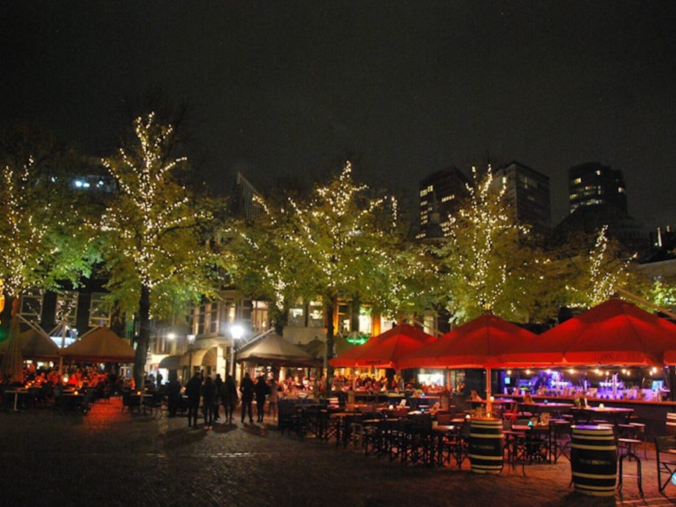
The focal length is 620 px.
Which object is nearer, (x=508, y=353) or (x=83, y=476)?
(x=83, y=476)

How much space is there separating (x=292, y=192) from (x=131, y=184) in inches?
359

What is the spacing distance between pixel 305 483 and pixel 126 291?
21.3 meters

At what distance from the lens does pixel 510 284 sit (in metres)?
30.7

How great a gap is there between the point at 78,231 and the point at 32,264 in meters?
3.25

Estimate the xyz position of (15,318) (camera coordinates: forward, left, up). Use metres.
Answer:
(23.61, 12.47, -2.51)

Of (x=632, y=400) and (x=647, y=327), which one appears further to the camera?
(x=632, y=400)

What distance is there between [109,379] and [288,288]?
13.1 m

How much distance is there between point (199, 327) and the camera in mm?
43331

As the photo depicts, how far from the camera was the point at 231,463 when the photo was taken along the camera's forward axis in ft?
39.6

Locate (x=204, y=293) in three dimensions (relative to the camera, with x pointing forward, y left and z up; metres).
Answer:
(29.85, 6.46, -1.93)

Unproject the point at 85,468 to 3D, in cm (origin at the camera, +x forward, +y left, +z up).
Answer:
(1086, 448, -380)

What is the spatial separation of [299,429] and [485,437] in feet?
26.0

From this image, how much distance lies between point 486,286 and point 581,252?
13.3 metres

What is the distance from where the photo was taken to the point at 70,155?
33.4m

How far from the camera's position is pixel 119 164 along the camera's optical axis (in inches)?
1083

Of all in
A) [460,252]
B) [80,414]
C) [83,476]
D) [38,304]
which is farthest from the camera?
[38,304]

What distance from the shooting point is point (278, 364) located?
83.2ft

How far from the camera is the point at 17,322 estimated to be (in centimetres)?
2357

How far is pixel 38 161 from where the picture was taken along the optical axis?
32.8 metres

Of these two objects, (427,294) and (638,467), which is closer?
(638,467)

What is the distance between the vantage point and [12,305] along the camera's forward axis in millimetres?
26221

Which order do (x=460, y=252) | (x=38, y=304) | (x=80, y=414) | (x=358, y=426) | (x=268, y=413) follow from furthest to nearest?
(x=38, y=304), (x=460, y=252), (x=268, y=413), (x=80, y=414), (x=358, y=426)
